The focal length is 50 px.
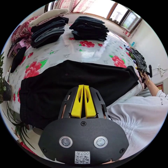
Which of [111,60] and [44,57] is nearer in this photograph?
[44,57]

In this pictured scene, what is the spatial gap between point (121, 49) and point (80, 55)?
0.779 meters

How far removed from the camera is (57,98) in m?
0.203

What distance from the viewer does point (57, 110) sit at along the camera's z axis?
18.3 cm

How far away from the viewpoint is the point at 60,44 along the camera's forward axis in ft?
1.096

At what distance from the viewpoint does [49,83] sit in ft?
0.678

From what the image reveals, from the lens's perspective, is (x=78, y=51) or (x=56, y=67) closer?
(x=56, y=67)

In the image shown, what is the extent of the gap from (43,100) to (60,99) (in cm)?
10.0

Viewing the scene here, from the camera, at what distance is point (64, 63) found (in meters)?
0.248

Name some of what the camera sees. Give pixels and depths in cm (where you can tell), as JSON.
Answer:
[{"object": "potted plant", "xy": [5, 87]}, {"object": "floral bed cover", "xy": [87, 52], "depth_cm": 35.0}, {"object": "black pants", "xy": [70, 82], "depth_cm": 23.1}]

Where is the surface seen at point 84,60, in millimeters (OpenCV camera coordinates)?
(-1, -171, 321)

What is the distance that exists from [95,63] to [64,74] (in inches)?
8.05

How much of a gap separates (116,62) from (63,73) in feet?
1.491

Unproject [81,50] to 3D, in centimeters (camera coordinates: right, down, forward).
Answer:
(-2.3, -28.1, 34.5)

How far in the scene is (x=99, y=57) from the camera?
0.355m

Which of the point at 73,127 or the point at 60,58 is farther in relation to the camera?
the point at 60,58

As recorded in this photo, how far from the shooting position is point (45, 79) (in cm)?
20.9

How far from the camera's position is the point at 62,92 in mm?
215
